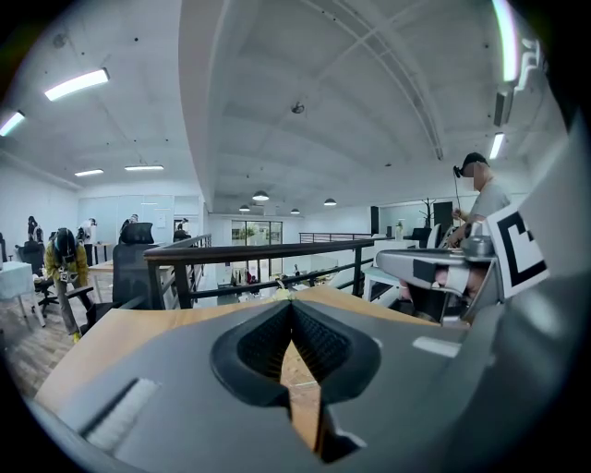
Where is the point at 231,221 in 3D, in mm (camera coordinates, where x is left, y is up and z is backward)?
(3260, 696, -7008)

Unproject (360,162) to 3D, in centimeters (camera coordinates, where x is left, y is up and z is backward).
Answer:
(-251.2, 269.5, -456.5)

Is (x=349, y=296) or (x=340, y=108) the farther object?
(x=340, y=108)

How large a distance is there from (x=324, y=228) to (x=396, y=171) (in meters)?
4.54

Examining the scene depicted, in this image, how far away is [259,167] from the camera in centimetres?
513.6

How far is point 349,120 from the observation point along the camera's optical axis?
2631mm

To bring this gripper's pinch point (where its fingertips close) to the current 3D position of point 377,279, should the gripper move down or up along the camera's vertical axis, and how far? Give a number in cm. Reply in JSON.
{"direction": "down", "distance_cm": 32.7}

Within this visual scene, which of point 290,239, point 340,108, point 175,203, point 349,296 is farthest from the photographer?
point 290,239

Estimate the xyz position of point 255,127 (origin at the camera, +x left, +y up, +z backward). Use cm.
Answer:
(95.7, 270.7, -297.8)

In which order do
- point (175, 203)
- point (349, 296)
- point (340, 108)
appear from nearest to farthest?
point (349, 296)
point (340, 108)
point (175, 203)

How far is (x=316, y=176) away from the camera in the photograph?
20.057 ft

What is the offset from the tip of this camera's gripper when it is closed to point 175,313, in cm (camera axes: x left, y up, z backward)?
(53.0, -30.1, -35.3)

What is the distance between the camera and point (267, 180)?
6351 mm

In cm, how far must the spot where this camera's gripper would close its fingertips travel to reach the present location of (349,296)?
75.5

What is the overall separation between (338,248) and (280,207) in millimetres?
7310

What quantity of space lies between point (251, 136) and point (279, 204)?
4952 millimetres

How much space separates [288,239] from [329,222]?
2631 mm

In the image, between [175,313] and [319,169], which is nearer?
[175,313]

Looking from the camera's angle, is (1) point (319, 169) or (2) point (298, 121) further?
(1) point (319, 169)

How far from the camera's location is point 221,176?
557.8cm

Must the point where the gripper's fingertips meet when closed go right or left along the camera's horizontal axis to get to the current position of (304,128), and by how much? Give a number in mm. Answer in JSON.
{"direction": "right", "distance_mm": 279}

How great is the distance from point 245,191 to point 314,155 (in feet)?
14.67

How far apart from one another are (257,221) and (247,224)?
54.3 cm

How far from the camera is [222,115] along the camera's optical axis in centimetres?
235.5

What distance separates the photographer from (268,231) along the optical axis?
7916mm

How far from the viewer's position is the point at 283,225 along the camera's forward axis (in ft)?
27.21

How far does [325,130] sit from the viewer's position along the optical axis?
122.33 inches
